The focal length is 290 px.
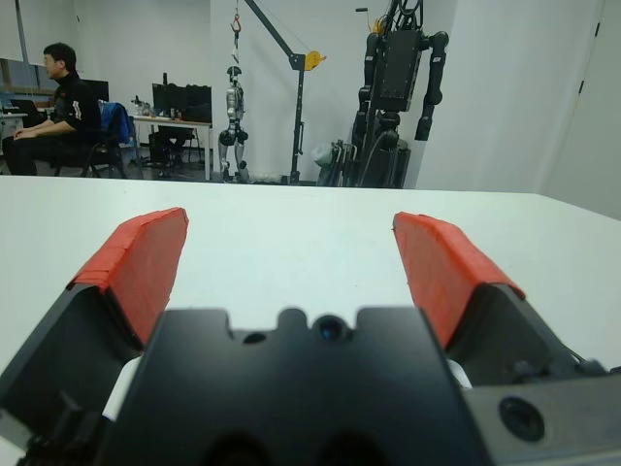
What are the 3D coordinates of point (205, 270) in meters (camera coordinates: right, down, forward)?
(-0.093, 0.026, 0.307)

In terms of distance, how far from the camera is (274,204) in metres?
0.565

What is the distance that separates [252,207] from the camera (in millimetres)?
538

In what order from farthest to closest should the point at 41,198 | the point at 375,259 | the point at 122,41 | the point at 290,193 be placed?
1. the point at 122,41
2. the point at 290,193
3. the point at 41,198
4. the point at 375,259

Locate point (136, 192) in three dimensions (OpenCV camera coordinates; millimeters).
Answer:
(-302, -101, 561)

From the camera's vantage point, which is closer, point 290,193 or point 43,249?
point 43,249

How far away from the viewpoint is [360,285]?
0.305 m

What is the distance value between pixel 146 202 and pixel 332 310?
0.405 m

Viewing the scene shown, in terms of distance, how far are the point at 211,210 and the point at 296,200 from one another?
0.609 ft

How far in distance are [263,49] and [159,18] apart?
162.6cm

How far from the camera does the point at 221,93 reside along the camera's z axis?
8.846ft

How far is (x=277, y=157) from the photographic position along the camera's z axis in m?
2.940

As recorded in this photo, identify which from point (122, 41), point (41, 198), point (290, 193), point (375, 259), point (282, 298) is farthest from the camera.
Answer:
point (122, 41)

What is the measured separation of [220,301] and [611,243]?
2.313 feet

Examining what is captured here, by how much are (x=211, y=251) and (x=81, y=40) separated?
4473 millimetres

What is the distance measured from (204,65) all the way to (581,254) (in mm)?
3950

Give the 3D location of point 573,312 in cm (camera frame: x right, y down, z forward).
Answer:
(28.6, 6.8, 29.1)

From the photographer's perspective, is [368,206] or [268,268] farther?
[368,206]

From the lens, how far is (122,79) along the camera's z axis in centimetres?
346.1

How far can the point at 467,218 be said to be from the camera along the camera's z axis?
581 mm

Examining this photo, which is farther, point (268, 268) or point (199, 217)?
point (199, 217)

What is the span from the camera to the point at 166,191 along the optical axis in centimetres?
57.9

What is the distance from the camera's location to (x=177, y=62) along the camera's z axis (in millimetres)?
3406
